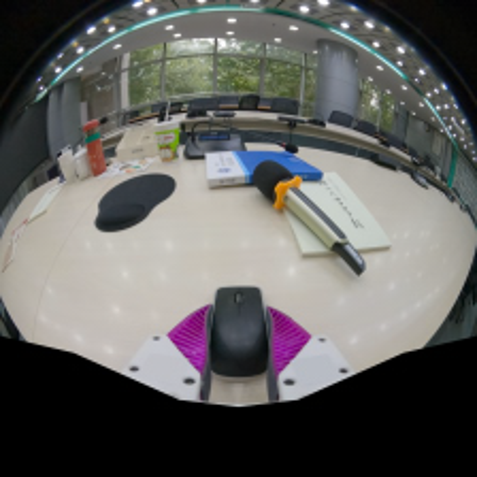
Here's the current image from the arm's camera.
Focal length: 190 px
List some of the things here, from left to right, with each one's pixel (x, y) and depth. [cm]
1. black mouse pad: [126, 205]; 33.5 cm
2. blue and white book: [224, 167]; 43.5 cm
3. black office chair: [226, 103]; 358.5 cm
4. black office chair: [248, 103]; 224.4 cm
5. microphone with foam cover: [271, 177]; 31.9 cm
6. black office chair: [280, 105]; 247.0 cm
7. pale green notebook: [331, 194]; 39.2 cm
8. black office chair: [339, 118]; 248.1 cm
9. black office chair: [365, 126]; 255.2 cm

